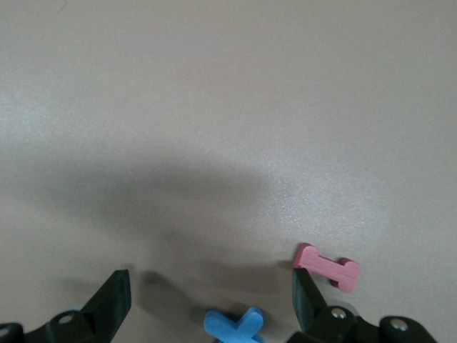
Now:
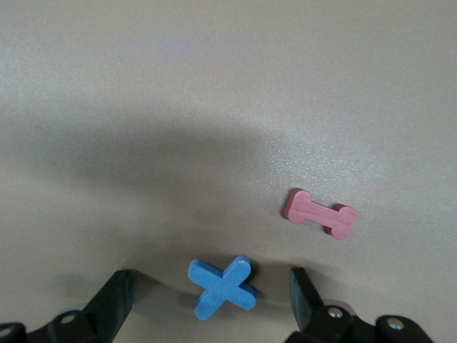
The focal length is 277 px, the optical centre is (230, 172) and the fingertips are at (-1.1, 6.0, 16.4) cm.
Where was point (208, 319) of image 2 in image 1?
out of view
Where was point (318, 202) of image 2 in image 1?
[324, 256]
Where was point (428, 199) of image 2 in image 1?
[427, 253]
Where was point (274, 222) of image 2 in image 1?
[284, 275]
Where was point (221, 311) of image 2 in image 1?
out of view
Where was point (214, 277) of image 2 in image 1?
[229, 329]
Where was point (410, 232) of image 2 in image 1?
[413, 286]
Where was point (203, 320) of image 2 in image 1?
out of view
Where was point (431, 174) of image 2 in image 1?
[428, 231]
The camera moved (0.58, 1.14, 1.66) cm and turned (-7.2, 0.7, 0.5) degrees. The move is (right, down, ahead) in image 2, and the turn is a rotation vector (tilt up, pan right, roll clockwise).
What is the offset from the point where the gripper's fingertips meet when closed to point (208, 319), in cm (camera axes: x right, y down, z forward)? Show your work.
Same point in image 1: out of view, so can't triangulate
Depth ≈ 14.7 cm
Right of the camera = (x - centre x) · depth / focal length = (208 - 230) · 14.7 / 277 = -1.2 cm
Down from the camera = (y - centre y) · depth / focal length = (319 - 172) · 14.7 / 277 = 7.8 cm
Offset = (right, down, depth) - fingertips = (-1.2, 7.8, 14.7) - (-1.1, 6.0, 16.4) = (-0.1, 1.8, -1.7) cm
Between the fingers? maybe
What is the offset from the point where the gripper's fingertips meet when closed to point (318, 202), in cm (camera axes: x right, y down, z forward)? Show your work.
Same point in image 1: (324, 256)
Lens distortion: small
With the camera's turn undone = (324, 256) rotated by (7.2, -0.7, -0.5) degrees = (318, 218)
Shift in y = 218 - 202 = 16 px
Pixels from centre = 218 - 172 = 46 px
Depth = (focal length · move down - pixels from centre · move ahead) / shift = (277 · 1.14 - 46 · 1.66) / 16 = (315.78 - 76.36) / 16 = 239.42 / 16 = 15.0 cm
Right of the camera = (x - centre x) · depth / focal length = (318 - 230) · 15.0 / 277 = 4.8 cm
Down from the camera = (y - centre y) · depth / focal length = (202 - 172) · 15.0 / 277 = 1.6 cm
Offset = (right, down, depth) - fingertips = (4.8, 1.6, 15.0) - (-1.1, 6.0, 16.4) = (5.9, -4.4, -1.4) cm
Between the fingers? no
